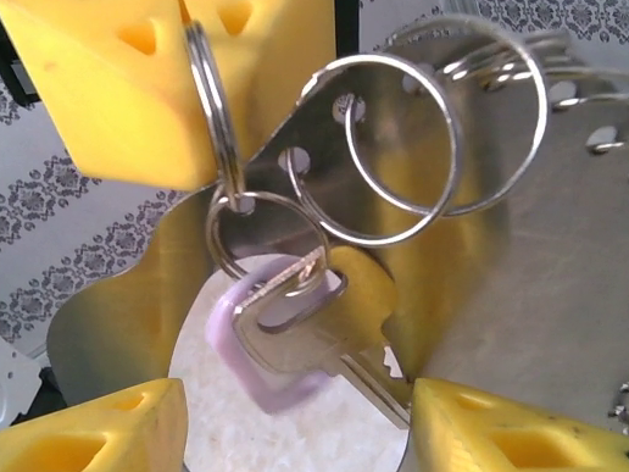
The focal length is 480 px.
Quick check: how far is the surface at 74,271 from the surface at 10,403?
It's about 35.6 centimetres.
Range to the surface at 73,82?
About 6.3 centimetres from the camera.
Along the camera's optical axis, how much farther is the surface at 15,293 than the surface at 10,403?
It's 30.6 centimetres deeper.
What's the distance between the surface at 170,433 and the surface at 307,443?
Around 38.2 centimetres, point to point.
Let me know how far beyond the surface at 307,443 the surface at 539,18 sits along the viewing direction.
Roughly 24.0 centimetres.
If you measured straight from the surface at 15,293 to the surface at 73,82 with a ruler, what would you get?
I get 78.7 centimetres.
